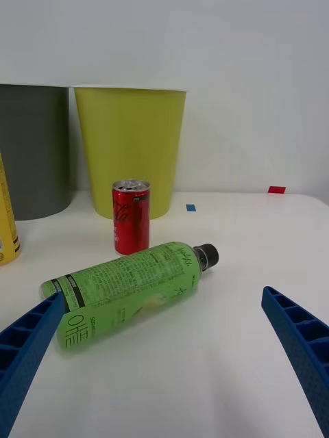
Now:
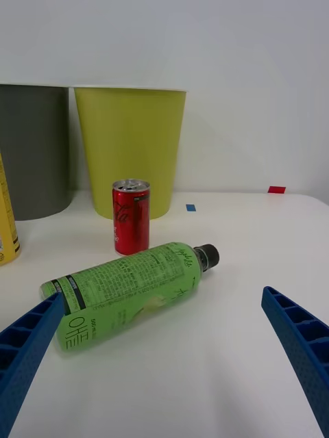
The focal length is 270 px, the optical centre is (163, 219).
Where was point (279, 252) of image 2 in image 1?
[279, 251]
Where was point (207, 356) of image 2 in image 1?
[206, 354]
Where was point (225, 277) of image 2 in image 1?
[225, 276]
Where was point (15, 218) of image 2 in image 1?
[15, 218]
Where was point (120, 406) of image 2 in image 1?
[119, 405]
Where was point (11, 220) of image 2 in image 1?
[11, 220]
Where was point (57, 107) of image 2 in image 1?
[58, 107]
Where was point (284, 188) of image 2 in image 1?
[284, 188]
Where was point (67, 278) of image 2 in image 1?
[66, 277]
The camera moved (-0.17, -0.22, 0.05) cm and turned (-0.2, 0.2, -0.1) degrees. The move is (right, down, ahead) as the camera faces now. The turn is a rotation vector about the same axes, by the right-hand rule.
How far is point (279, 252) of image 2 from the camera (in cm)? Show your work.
In image 1: (279, 251)
Lens distortion: small
Without the rotation = (279, 251) rotated by (0.2, -0.2, 0.1) degrees = (278, 250)
Parallax in y = 250 − 252 = -2 px, too small to triangulate
Depth by eye ≈ 42.7 cm
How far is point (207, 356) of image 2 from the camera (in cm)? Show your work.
In image 1: (206, 354)
Lens distortion: small
Without the rotation = (206, 354) rotated by (0.2, -0.2, 0.1) degrees = (205, 353)
Parallax in y = 353 − 356 = -3 px, too small to triangulate
Depth by eye ≈ 25.0 cm
